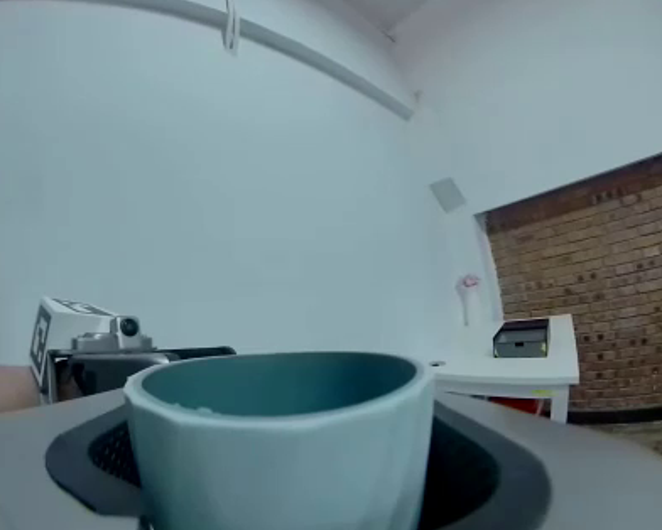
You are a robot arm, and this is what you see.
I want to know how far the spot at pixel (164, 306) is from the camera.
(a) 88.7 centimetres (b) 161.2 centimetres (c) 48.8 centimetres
(c)
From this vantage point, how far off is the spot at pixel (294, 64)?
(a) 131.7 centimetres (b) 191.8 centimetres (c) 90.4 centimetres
(c)
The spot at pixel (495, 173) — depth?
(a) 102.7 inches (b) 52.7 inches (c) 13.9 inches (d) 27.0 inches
(b)
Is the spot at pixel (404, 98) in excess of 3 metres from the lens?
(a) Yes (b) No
(b)
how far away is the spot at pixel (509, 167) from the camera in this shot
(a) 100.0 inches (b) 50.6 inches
(b)
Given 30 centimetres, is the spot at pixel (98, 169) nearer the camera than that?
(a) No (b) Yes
(a)
